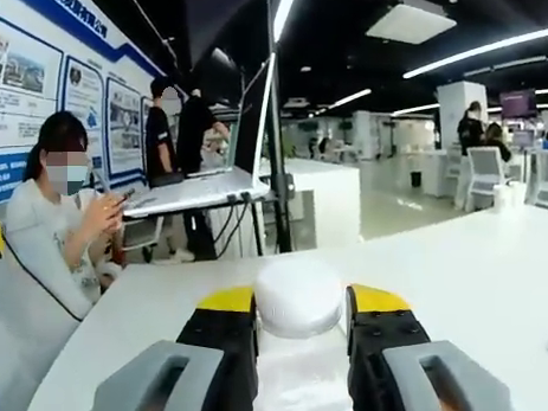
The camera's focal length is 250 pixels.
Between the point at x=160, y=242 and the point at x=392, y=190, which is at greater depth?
the point at x=392, y=190

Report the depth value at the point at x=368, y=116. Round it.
4.6 metres

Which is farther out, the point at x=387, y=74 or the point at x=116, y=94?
the point at x=387, y=74

